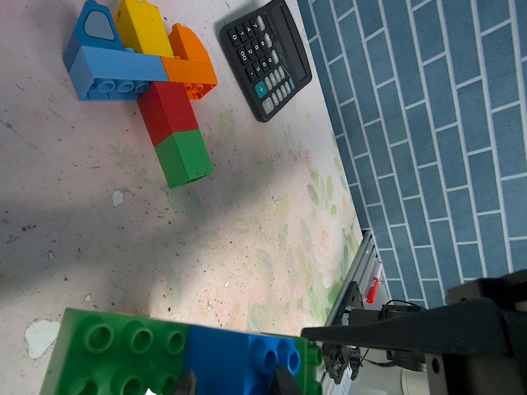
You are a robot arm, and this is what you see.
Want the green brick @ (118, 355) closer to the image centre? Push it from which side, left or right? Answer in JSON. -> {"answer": "left"}
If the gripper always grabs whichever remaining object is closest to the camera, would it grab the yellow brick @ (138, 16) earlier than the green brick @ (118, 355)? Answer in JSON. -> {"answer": "no"}
